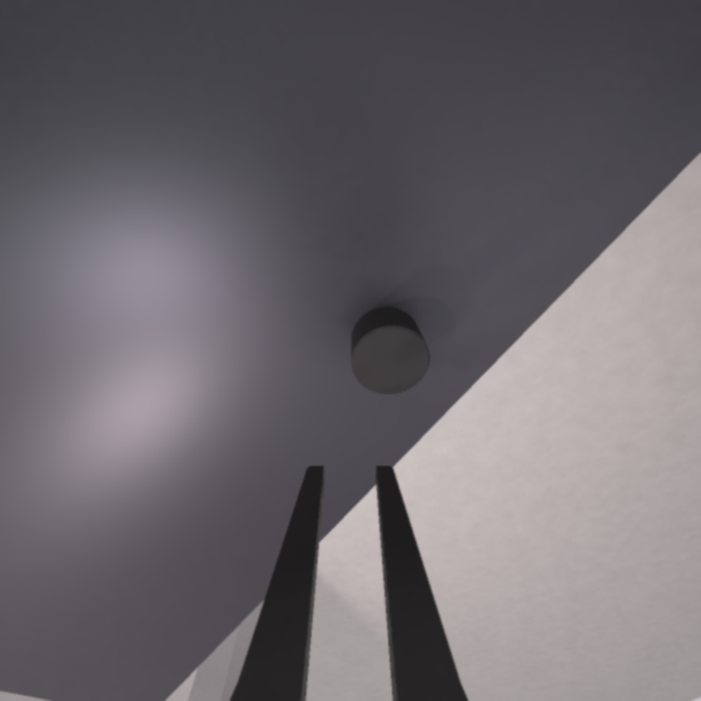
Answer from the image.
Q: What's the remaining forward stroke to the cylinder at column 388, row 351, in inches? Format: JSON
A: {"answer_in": 1.5}
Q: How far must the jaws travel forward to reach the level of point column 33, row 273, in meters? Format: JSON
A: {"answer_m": 0.061}
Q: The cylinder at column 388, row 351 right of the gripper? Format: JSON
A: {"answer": true}
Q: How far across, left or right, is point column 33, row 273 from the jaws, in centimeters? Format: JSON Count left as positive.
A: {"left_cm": 14.5}
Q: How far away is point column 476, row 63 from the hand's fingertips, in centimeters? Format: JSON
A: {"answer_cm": 15.4}
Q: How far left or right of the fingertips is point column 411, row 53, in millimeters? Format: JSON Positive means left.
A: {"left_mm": -21}
